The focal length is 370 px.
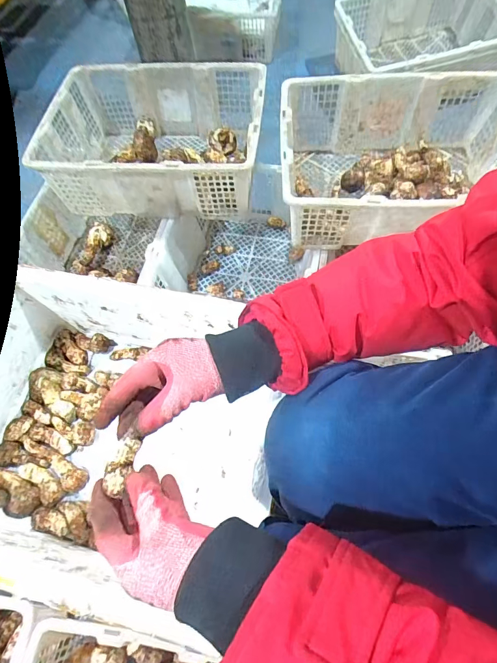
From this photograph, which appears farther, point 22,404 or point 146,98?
point 146,98

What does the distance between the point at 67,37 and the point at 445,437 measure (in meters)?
1.774

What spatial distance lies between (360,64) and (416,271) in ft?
3.805

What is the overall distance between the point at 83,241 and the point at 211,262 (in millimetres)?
403

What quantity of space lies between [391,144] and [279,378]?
77.7 cm

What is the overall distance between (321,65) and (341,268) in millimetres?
1280

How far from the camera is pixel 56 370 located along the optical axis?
0.769 m

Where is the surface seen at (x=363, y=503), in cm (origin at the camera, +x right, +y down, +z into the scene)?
(9.4, 14.2, 30.7)

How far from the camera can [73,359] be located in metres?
0.783

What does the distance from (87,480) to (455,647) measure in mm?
637

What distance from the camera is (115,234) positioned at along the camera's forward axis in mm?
1048

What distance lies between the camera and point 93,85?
3.006 feet

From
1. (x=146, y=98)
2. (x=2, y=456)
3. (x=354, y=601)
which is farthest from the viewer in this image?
(x=146, y=98)

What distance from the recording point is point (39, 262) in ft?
3.013

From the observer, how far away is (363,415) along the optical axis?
1.037 feet

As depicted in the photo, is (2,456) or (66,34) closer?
(2,456)

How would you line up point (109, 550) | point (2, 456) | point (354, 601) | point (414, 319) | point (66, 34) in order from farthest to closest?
1. point (66, 34)
2. point (2, 456)
3. point (414, 319)
4. point (109, 550)
5. point (354, 601)

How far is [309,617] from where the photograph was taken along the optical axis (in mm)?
205

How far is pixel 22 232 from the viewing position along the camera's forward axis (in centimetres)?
88.4

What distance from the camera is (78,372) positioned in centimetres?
77.3

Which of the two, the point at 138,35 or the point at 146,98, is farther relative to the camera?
the point at 138,35

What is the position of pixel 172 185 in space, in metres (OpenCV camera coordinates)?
(-0.156, -0.299, 0.767)

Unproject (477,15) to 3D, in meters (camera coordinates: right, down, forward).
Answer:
(0.703, -0.968, 1.143)
